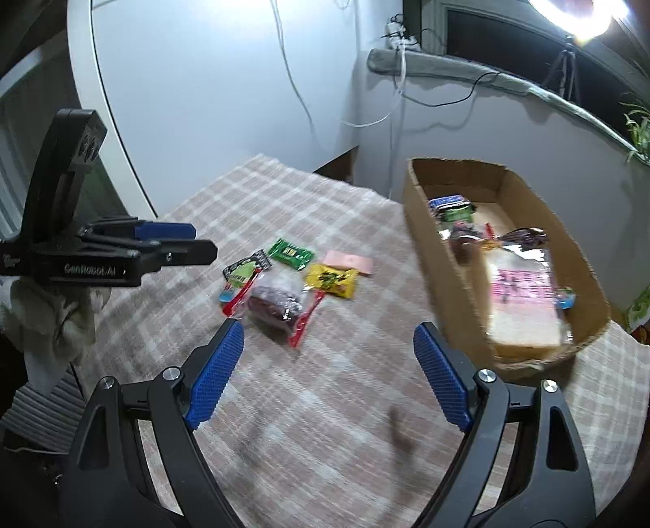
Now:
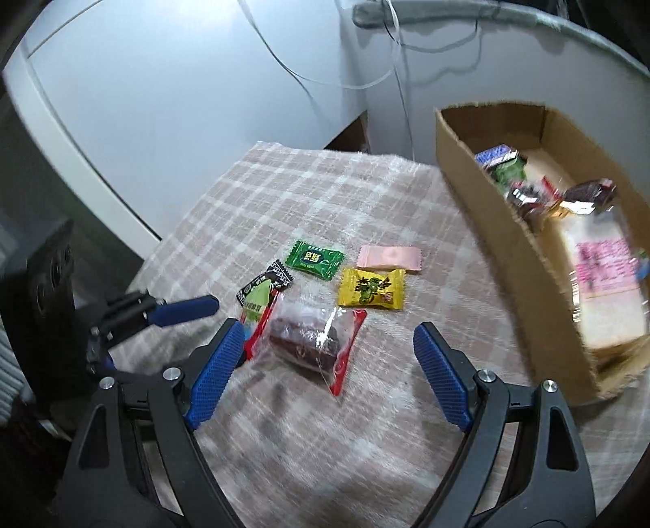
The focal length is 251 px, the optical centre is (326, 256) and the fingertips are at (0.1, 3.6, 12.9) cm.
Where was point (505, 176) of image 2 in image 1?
[454, 218]
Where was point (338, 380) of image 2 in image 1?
[296, 336]
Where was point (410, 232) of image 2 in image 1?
[368, 247]
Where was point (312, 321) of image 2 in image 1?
[284, 291]
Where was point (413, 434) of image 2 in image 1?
[349, 393]
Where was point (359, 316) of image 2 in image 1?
[319, 294]
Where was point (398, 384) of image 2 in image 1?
[341, 352]
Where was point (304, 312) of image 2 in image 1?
[280, 283]
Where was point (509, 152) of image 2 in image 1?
[462, 201]
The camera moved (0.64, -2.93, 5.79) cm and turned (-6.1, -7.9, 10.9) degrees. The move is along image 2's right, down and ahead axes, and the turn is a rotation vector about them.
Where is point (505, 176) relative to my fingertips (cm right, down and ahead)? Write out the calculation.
Match in image 1: (454, 218)
Lens distortion: too large to triangulate
Depth by eye ≈ 17.5 cm
Right of the camera ≈ 16.2 cm
Down from the camera ≈ -7.2 cm
From the fingertips = (right, down, depth) − fingertips = (16.2, -7.2, 17.5) − (0.1, 3.6, 12.9) = (16.1, -10.8, 4.6) cm
Would closing now pinch that exact spot? no
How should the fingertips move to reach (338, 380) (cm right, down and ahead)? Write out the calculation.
Match in image 1: (296, 336)
Lens distortion: too large to triangulate
Depth by eye ≈ 13.4 cm
Right of the camera ≈ 0.7 cm
Down from the camera ≈ 7.3 cm
From the fingertips = (right, down, depth) − fingertips = (0.7, 7.3, 13.4) − (0.1, 3.6, 12.9) = (0.6, 3.7, 0.5) cm
Would closing now pinch that exact spot? no
